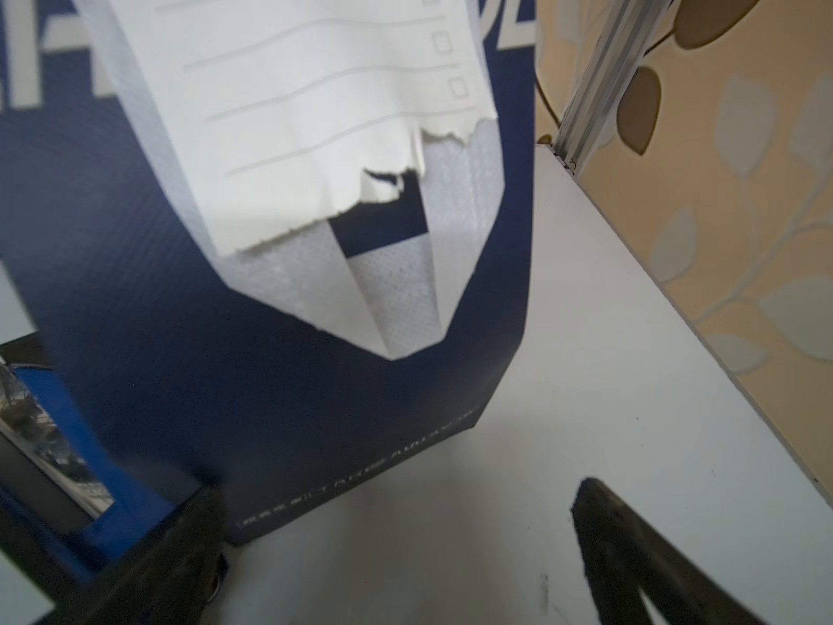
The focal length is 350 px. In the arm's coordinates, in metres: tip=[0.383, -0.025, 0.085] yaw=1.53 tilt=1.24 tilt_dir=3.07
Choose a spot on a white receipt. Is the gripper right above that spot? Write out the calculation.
White receipt: pixel (299, 92)
Going straight down, the gripper lands at: (376, 567)
Error right in the image ≈ -0.027 m
Error up in the image ≈ 0.044 m
Image right, in the arm's axes = (cos(yaw), sin(yaw)) = (cos(1.53), sin(1.53)) = (0.041, 0.999)
Image up, in the arm's axes = (-sin(yaw), cos(yaw)) = (-0.999, 0.041)
Move = error right × image right + error up × image up = -0.027 × (0.041, 0.999) + 0.044 × (-0.999, 0.041) = (-0.045, -0.025) m
Goal = tip + move = (0.383, -0.025) + (-0.045, -0.025) = (0.338, -0.050) m
Length of the move = √((-0.045)² + (-0.025)²) = 0.051 m
Lined up (within 0.02 m)? 0.051 ≥ 0.02, so no
